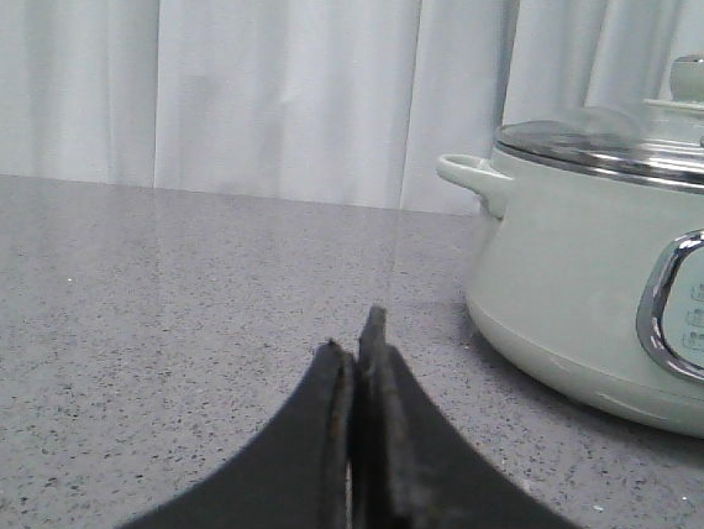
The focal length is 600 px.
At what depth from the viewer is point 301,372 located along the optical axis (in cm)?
35.3

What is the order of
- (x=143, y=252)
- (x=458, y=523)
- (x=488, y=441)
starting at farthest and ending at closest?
(x=143, y=252)
(x=488, y=441)
(x=458, y=523)

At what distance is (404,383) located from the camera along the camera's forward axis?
0.337 feet

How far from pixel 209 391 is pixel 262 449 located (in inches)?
10.24

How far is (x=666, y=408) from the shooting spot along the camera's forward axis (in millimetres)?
296

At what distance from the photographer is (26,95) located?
735 millimetres

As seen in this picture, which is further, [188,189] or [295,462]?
[188,189]

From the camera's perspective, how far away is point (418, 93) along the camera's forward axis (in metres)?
0.737

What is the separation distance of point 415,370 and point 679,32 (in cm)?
57.9

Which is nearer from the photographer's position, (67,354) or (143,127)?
(67,354)

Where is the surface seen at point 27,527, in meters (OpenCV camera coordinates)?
(-0.118, 0.096, 0.228)

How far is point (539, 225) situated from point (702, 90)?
0.434ft

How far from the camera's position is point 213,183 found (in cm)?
77.7

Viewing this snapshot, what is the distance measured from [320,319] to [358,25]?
1.411ft

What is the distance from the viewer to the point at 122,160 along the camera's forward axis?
76.1 centimetres

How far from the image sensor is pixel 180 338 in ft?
1.263

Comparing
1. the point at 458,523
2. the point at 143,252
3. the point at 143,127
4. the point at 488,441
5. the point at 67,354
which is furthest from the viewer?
the point at 143,127

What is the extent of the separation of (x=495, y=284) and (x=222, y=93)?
0.501 m

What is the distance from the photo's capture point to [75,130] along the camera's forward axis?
0.750m

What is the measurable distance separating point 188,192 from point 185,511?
29.68 inches

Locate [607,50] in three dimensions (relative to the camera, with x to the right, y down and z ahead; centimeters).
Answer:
(30.3, -25.5, 71.3)

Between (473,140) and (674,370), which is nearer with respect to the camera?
(674,370)

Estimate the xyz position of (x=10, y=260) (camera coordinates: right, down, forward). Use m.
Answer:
(-0.273, -0.004, 0.495)
